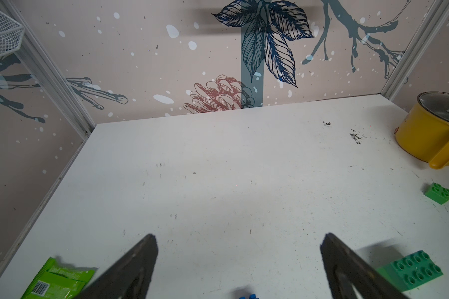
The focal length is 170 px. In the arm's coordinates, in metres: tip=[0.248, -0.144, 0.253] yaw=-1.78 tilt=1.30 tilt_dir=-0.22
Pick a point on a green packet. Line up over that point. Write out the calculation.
Green packet: at (58, 282)
Spot straight below the gripper: below the image
Error right in the image ≈ -0.277 m
Error up in the image ≈ 0.022 m
Image right, in the arm's axes = (cos(yaw), sin(yaw)) = (cos(-1.78), sin(-1.78)) = (-0.208, -0.978)
Image up, in the arm's axes = (-sin(yaw), cos(yaw)) = (0.978, -0.208)
Move = error right × image right + error up × image up = -0.277 × (-0.208, -0.978) + 0.022 × (0.978, -0.208) = (0.079, 0.266) m
New position = tip + move = (0.248, -0.144) + (0.079, 0.266) = (0.327, 0.122) m
Distance to move = √(0.079² + 0.266²) = 0.277 m
Lined up already (within 0.02 m)? 0.277 ≥ 0.02, so no
